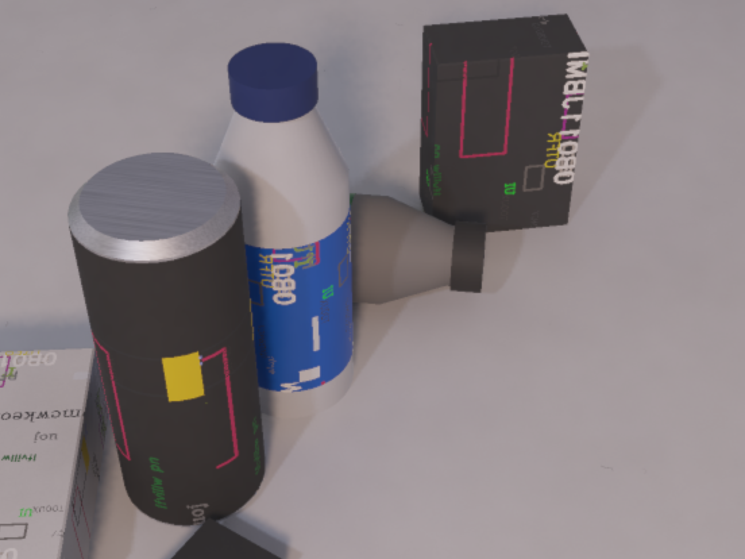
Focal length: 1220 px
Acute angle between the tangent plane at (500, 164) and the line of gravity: 0°
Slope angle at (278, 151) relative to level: 68°
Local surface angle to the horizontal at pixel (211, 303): 90°
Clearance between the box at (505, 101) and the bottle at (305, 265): 81 millimeters
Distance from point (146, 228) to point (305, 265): 85 millimeters
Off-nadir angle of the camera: 49°
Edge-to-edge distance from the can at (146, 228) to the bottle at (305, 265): 13 millimeters
